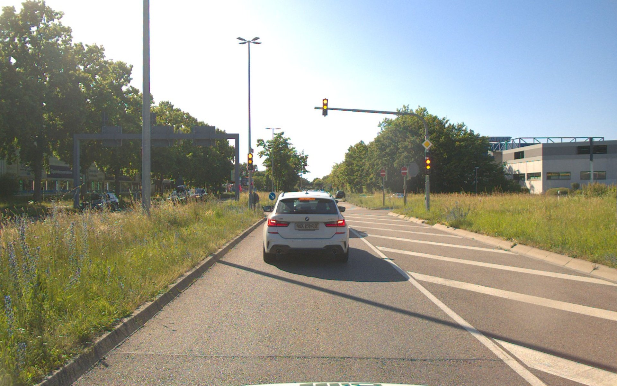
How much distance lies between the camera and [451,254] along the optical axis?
1270 centimetres

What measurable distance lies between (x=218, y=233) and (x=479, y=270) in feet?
23.4

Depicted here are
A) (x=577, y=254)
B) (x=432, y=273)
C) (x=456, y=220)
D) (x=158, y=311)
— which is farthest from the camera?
(x=456, y=220)

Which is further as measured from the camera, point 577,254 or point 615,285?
point 577,254

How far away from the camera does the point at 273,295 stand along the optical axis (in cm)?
771

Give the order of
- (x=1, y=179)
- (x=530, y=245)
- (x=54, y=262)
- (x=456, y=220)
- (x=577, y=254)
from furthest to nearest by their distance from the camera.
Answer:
(x=1, y=179), (x=456, y=220), (x=530, y=245), (x=577, y=254), (x=54, y=262)

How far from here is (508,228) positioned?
16.6 metres

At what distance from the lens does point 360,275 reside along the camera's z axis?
9.98 metres

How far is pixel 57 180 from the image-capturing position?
219ft

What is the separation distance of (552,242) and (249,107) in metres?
37.0

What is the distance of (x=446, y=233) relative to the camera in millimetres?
18836

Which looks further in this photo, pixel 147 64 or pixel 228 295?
pixel 147 64

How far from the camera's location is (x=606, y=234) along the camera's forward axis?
13.9 metres

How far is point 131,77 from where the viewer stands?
209ft

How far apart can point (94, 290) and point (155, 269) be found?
220cm

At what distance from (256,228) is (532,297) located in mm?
13434

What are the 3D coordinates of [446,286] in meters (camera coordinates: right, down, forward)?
(2.17, 1.50, 8.48)

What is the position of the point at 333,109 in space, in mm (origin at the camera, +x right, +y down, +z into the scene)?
(1038, -4029, 27356)

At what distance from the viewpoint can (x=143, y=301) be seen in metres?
6.58

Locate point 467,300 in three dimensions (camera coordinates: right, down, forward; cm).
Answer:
(215, 148, 726)

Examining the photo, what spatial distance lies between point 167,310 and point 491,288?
504 centimetres

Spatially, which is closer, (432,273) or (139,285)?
(139,285)

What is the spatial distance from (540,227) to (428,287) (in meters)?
8.81
